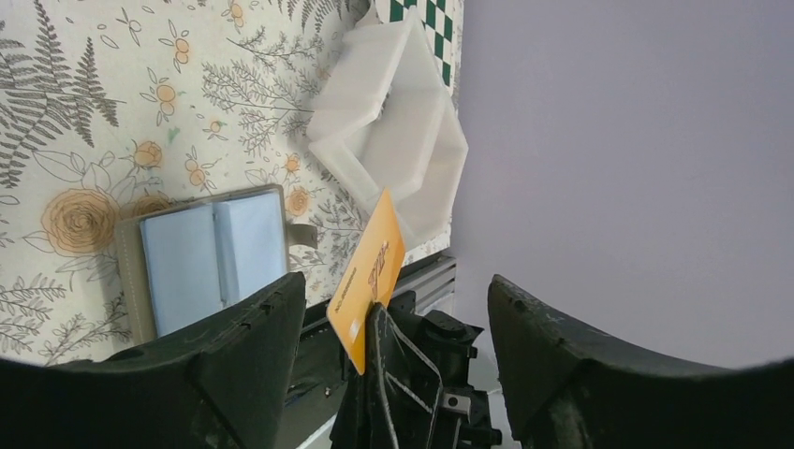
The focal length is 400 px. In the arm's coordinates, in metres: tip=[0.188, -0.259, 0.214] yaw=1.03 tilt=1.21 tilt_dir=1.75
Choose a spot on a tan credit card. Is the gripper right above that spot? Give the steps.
Tan credit card: at (365, 289)
Going straight down, the gripper lands at: (91, 228)
Gap right in the image ≈ 0.034 m
Gap up in the image ≈ -0.019 m
Image right, in the arm's axes = (cos(yaw), sin(yaw)) = (cos(1.03), sin(1.03)) = (0.515, 0.857)
Image up, in the arm's axes = (-sin(yaw), cos(yaw)) = (-0.857, 0.515)
Move = gap right · image right + gap up · image up = 0.034 · (0.515, 0.857) + (-0.019) · (-0.857, 0.515) = (0.034, 0.019) m
Goal = tip + move = (0.188, -0.259) + (0.034, 0.019) = (0.222, -0.240) m
Length of the move = √(0.034² + 0.019²) = 0.039 m
Lined up (within 0.02 m)? 0.039 ≥ 0.02, so no
